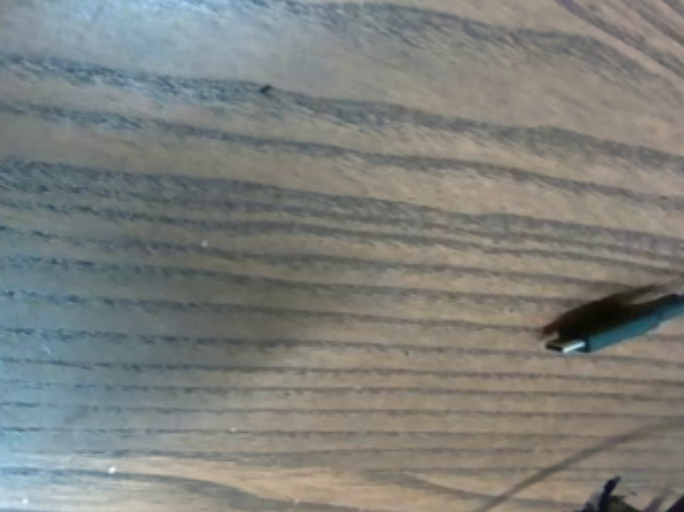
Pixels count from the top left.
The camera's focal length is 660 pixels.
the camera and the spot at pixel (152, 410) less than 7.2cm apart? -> No.
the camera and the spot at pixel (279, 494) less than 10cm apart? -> No.
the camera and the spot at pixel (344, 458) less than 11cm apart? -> No.
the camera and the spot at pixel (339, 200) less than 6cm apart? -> No.
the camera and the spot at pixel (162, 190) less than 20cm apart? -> Yes.
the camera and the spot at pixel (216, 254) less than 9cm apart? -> No.
